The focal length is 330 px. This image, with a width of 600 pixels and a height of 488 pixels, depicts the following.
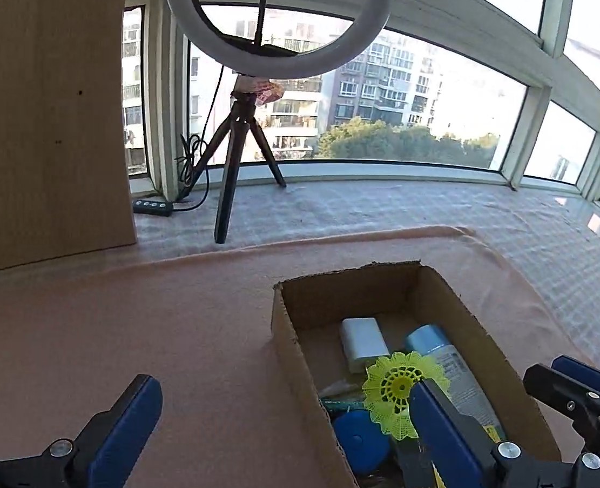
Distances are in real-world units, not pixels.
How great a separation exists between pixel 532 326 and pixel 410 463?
0.995ft

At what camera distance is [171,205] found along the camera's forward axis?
46.4 centimetres

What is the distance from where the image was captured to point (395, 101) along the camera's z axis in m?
0.615

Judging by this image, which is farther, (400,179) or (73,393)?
(400,179)

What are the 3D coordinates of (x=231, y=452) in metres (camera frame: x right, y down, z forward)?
(-0.050, 0.155, 0.209)

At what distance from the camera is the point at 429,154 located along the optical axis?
726 millimetres

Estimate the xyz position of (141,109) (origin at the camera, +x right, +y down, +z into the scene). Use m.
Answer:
(-0.237, -0.213, 0.439)

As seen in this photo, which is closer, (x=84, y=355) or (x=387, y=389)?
(x=387, y=389)

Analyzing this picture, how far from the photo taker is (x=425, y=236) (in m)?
0.496

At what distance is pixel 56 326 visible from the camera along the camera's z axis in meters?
0.271

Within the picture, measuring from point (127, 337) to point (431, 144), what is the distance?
716 mm

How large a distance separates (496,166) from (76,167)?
987 millimetres

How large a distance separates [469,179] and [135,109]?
0.746 meters

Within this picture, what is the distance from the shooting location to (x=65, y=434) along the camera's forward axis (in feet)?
0.612

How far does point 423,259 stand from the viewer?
1.458 ft

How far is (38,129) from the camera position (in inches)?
11.25

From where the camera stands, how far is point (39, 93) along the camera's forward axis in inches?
10.56

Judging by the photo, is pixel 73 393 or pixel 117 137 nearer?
pixel 73 393

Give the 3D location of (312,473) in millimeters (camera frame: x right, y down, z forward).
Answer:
(11, 168, 203)

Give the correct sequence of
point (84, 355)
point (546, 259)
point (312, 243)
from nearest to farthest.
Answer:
point (84, 355), point (312, 243), point (546, 259)

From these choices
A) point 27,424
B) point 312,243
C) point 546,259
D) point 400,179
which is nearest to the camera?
point 27,424

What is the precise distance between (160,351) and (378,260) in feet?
0.940

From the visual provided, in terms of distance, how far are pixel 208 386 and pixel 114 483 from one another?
0.676 feet
